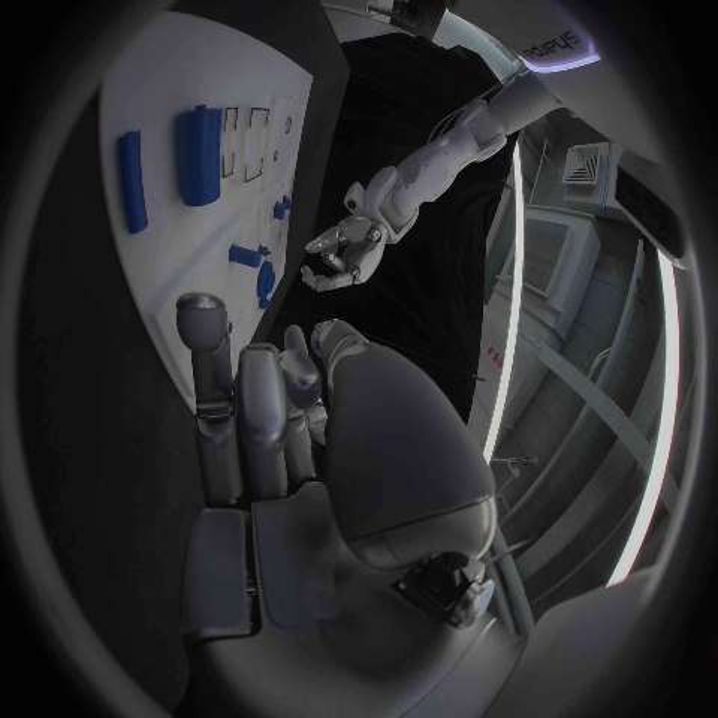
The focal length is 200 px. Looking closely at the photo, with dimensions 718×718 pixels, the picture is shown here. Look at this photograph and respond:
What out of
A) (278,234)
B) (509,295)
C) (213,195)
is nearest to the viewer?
(213,195)

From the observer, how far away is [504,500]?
2.10 metres

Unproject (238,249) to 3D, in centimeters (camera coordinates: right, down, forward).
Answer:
(-13.2, -10.1, 19.7)

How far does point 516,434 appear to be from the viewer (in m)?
2.28

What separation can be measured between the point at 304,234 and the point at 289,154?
429 millimetres

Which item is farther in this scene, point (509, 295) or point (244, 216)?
point (509, 295)

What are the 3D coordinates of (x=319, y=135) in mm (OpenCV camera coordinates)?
(-94, -494, 420)

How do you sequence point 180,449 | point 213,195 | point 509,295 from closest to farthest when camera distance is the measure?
1. point 213,195
2. point 180,449
3. point 509,295

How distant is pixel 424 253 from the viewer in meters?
0.99

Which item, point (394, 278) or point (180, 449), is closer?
point (180, 449)

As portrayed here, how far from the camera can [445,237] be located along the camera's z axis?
3.315ft

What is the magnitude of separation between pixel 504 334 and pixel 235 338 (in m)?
3.20

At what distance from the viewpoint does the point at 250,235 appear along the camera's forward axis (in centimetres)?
25.4

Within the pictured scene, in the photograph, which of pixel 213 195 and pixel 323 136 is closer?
pixel 213 195

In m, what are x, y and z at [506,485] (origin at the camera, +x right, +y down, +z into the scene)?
(2.071, 1.370, 2.066)

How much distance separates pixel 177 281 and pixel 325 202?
902mm

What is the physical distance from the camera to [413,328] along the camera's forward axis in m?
1.01

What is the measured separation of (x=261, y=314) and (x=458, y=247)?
1.13 metres

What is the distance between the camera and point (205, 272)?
0.16 m

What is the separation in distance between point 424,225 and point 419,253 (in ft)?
0.47

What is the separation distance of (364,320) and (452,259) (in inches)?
24.10

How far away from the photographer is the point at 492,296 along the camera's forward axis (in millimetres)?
2749

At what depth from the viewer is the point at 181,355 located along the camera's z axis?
14.8 centimetres
